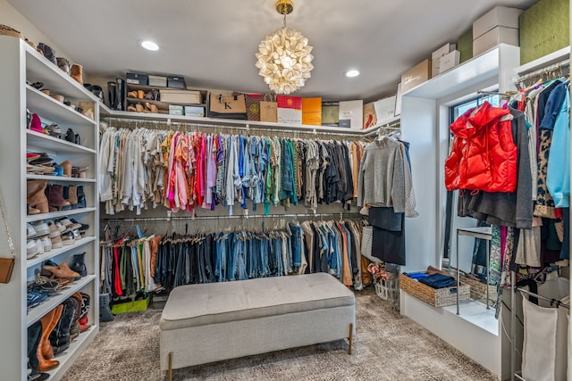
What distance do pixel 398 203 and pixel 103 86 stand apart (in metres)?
3.61

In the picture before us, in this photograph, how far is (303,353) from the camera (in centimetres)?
204

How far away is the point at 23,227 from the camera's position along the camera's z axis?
4.78 ft

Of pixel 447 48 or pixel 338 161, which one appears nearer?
pixel 447 48

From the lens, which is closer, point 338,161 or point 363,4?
point 363,4

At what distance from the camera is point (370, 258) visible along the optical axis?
306cm

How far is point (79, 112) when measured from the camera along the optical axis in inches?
84.4

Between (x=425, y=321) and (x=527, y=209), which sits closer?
(x=527, y=209)

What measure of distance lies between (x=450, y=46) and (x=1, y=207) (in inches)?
136

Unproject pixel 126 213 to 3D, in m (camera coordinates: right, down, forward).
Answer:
(-1.95, 0.28, 3.10)

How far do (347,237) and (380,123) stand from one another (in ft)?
5.00

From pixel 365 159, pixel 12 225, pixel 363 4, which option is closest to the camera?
pixel 12 225

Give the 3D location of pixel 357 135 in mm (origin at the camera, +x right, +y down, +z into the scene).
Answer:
(1036, -808, 3693)

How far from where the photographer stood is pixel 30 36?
204 centimetres

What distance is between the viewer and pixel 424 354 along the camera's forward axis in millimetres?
2023

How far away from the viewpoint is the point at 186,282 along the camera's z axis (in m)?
2.77

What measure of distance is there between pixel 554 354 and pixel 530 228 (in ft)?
2.38

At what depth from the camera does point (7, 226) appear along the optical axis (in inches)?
56.2

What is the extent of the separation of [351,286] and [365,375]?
5.32 ft

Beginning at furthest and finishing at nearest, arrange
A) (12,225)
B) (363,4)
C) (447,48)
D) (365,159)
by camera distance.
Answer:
(365,159) > (447,48) > (363,4) > (12,225)

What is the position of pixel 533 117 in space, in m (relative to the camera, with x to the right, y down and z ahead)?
(1.51, -0.45, 1.54)

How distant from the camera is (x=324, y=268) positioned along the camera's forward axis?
10.2 ft

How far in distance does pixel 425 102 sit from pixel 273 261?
248 cm
